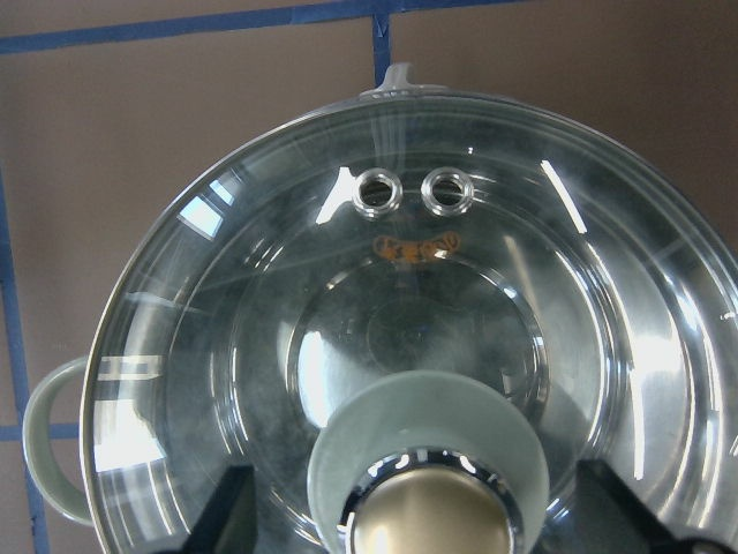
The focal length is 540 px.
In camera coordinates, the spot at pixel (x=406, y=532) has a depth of 0.122 m.
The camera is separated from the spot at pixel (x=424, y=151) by 0.196 m.
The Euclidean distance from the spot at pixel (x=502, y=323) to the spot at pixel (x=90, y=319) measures 0.248 m.
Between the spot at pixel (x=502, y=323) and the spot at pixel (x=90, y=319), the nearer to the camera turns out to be the spot at pixel (x=502, y=323).
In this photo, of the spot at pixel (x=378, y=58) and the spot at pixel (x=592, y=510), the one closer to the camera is the spot at pixel (x=592, y=510).
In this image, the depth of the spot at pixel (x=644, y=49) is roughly 0.299 m.
